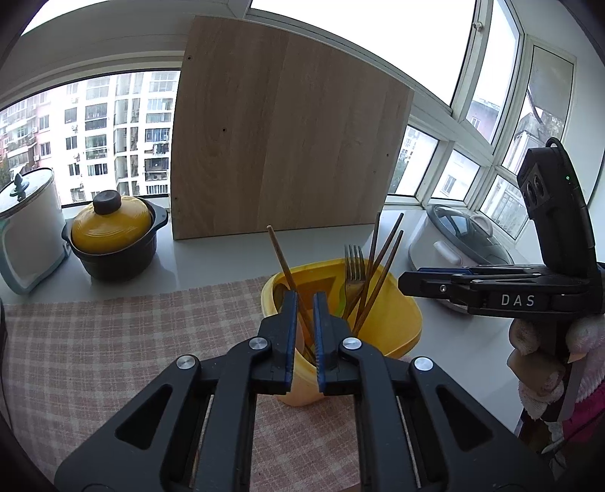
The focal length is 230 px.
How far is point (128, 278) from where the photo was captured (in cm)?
29.1

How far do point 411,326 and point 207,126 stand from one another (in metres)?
0.402

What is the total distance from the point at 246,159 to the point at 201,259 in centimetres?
19.5

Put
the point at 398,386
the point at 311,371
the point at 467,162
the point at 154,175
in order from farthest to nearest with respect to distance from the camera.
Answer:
1. the point at 467,162
2. the point at 154,175
3. the point at 311,371
4. the point at 398,386

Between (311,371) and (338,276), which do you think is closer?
(311,371)

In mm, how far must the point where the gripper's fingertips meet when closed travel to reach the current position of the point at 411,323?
143

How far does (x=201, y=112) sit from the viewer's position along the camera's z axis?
1.025 feet

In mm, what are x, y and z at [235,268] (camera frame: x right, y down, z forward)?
(-118, 51, 388)

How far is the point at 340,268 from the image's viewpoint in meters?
0.251

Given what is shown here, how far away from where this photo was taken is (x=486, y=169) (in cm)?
115.7

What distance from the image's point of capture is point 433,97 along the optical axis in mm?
638

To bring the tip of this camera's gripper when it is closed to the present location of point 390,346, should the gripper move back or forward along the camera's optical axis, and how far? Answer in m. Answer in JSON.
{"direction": "forward", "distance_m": 0.096}

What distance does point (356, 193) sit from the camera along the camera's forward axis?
1.888 feet

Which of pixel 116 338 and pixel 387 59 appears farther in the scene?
pixel 387 59

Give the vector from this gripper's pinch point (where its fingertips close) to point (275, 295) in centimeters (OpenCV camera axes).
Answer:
(-2.4, 1.6, 7.2)

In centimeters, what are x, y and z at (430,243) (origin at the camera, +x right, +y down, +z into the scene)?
(26.3, 1.0, 43.3)

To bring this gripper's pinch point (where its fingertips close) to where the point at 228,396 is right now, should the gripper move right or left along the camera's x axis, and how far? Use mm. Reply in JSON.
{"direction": "left", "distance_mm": 21}

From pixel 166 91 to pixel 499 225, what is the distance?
1899 mm

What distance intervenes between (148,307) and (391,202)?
0.830 m

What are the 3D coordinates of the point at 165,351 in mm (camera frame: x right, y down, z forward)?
(-175, 142, 232)

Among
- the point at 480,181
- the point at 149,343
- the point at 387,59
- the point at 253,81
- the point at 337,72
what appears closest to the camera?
the point at 149,343

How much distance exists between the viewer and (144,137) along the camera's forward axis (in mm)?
373

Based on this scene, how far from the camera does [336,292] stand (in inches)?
10.63

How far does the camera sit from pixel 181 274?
0.343 meters

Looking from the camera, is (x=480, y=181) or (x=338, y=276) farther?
(x=480, y=181)

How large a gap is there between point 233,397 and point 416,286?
147 millimetres

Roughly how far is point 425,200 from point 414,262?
0.587 m
